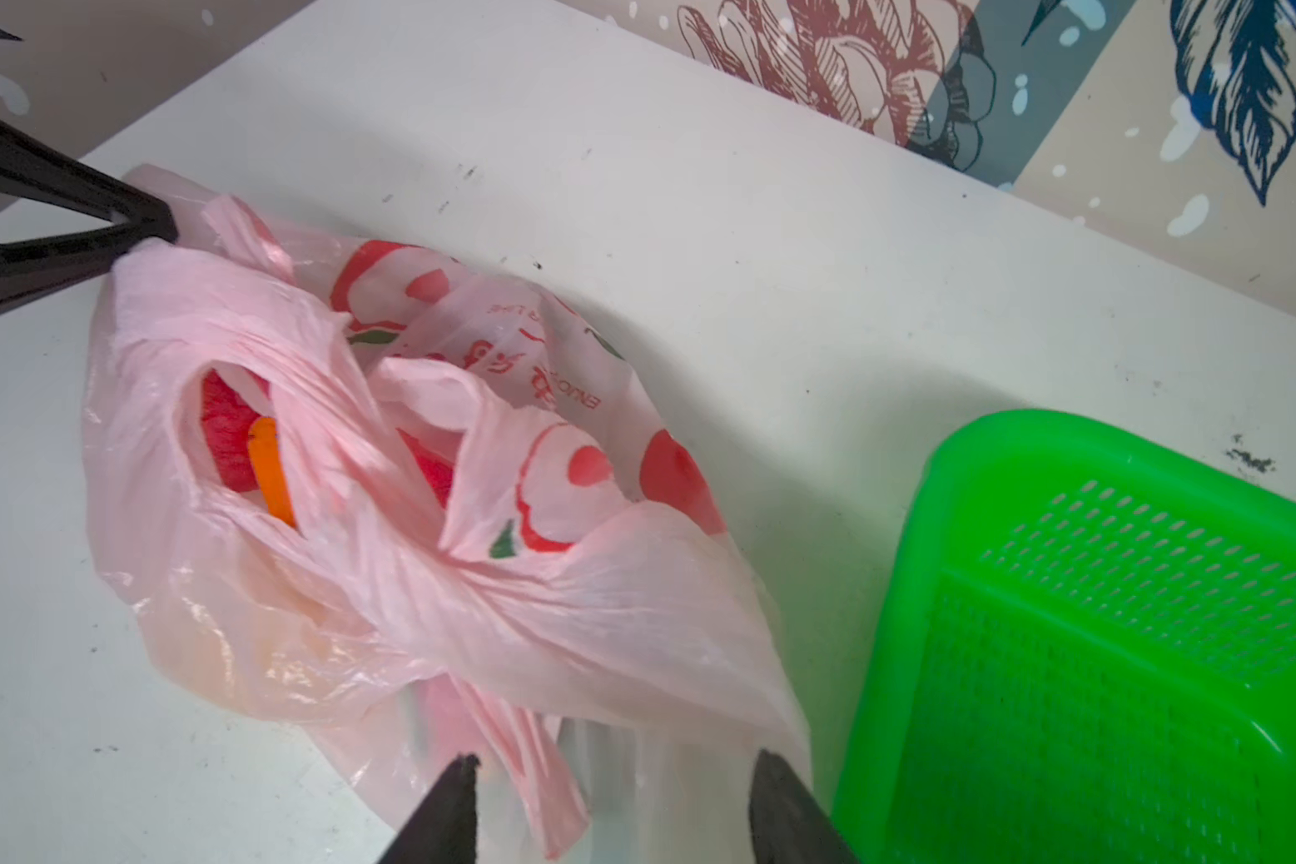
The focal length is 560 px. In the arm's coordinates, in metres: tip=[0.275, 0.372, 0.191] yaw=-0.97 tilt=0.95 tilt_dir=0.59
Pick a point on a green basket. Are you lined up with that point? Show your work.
Green basket: pixel (1134, 767)
Going straight down, the gripper lands at: (605, 777)
Error right in the picture ≈ 0.251 m
Error up in the picture ≈ 0.002 m
Picture right, in the arm's axes = (cos(yaw), sin(yaw)) = (cos(-0.97), sin(-0.97)) = (0.565, -0.825)
Picture up, in the arm's axes = (-sin(yaw), cos(yaw)) = (0.825, 0.565)
Move = error right × picture right + error up × picture up = 0.251 × (0.565, -0.825) + 0.002 × (0.825, 0.565) = (0.143, -0.206) m
Target = tip + move = (0.275, 0.372) + (0.143, -0.206) = (0.418, 0.166) m
Length of the move = √(0.143² + (-0.206)²) = 0.251 m
Lined up (within 0.02 m)? 0.251 ≥ 0.02, so no
